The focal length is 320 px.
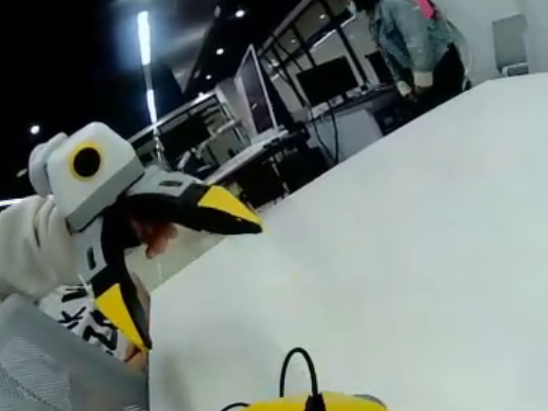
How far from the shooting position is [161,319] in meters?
0.434

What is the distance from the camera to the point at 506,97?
0.570 m

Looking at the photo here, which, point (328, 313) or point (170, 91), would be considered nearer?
point (328, 313)

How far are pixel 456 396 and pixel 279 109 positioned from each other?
769 millimetres

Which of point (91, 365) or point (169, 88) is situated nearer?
point (91, 365)

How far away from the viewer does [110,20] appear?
256.5cm

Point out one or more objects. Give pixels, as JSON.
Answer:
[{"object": "ring", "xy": [298, 368]}]

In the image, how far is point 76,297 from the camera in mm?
682

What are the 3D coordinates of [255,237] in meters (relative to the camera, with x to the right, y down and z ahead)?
(-0.032, 0.053, 0.541)

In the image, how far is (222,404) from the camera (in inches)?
8.37

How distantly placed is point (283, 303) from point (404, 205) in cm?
18.5

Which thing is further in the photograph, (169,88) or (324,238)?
(169,88)

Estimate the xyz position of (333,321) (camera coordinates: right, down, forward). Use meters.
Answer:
(0.047, 0.093, 0.241)

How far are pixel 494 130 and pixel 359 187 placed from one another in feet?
0.840

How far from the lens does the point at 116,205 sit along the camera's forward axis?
242mm

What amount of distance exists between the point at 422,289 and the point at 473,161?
0.249 meters

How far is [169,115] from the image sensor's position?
4.750 meters

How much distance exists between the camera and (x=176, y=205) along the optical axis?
21.7 cm
